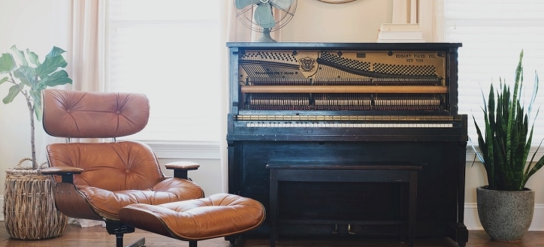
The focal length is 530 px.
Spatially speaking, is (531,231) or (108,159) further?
(531,231)

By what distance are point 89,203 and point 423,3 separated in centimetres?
279

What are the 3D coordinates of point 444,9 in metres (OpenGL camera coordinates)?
(1.35, 0.89, -4.16)

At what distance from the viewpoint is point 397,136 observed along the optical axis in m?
3.41

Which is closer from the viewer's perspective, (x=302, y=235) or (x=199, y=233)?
(x=199, y=233)

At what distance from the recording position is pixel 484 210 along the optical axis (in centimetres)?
374

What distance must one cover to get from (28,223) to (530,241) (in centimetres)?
353

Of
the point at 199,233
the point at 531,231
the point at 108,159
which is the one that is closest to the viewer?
the point at 199,233

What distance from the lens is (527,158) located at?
4169 millimetres

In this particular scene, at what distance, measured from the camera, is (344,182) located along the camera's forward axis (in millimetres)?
3388

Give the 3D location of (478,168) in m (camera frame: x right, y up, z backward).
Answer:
(1.61, -0.35, -4.15)

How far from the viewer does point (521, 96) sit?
4.13 meters

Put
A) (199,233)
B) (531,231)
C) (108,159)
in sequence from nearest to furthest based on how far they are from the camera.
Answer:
1. (199,233)
2. (108,159)
3. (531,231)

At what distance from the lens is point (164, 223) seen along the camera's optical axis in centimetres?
230

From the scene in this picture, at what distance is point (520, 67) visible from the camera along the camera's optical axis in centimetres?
366

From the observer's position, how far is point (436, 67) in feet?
11.8

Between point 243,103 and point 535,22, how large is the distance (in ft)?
8.02

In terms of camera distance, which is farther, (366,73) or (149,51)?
(149,51)

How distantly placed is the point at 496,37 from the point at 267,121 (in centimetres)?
207

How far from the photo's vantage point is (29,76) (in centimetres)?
374

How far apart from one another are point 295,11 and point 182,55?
1.00m

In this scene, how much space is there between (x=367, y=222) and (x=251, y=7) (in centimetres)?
181

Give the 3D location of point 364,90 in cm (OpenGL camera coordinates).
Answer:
(61, 22, -349)
